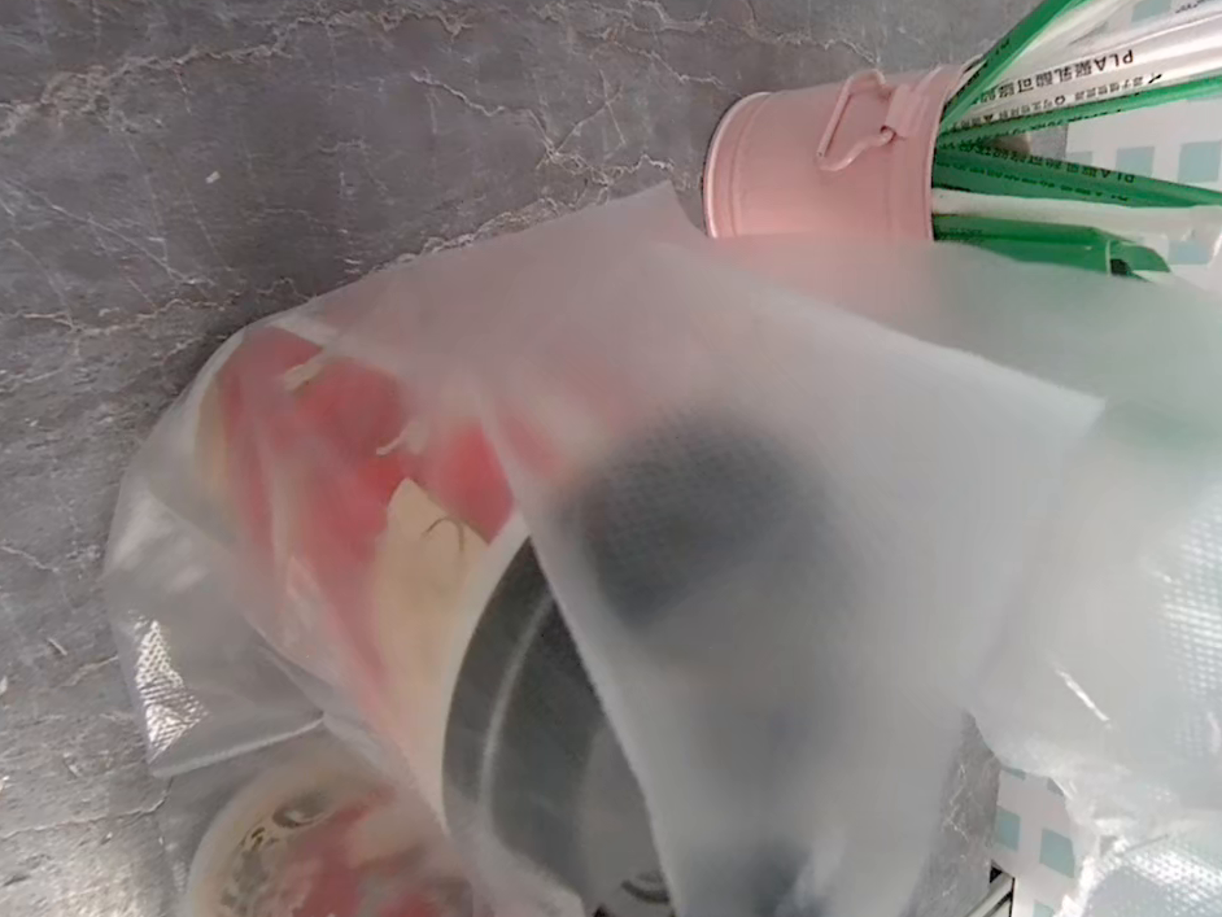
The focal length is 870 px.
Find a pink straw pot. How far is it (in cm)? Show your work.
Position in the image: (823, 153)
Endpoints: (831, 234), (835, 84)
Span in pixels = sqrt((835 - 831)^2 + (234 - 84)^2) = 150 px
Real span: about 5.9 cm
Depth = focal length * real span / span in pixels = 870 * 5.9 / 150 = 34.2 cm
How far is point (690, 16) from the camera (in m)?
0.373
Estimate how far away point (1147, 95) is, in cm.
34.9
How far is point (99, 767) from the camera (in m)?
0.236
